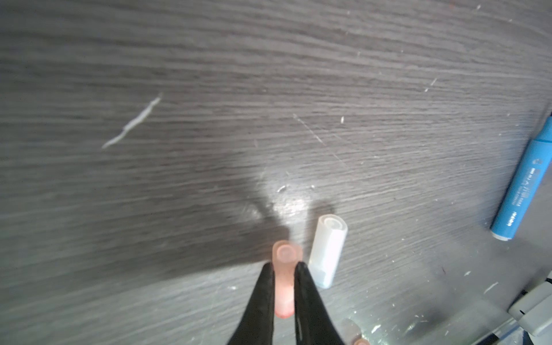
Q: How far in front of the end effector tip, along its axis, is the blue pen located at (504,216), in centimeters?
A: Estimated 8.5 cm.
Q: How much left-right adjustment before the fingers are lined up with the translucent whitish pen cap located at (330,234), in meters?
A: It's 0.025 m to the right.
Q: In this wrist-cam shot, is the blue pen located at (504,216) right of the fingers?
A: Yes
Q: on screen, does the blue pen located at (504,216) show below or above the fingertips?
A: The blue pen located at (504,216) appears above the fingertips in the shot.
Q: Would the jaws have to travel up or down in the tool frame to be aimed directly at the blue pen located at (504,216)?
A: Move the gripper down.
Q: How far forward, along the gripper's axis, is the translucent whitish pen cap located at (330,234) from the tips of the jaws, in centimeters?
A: 1.2 cm or so.
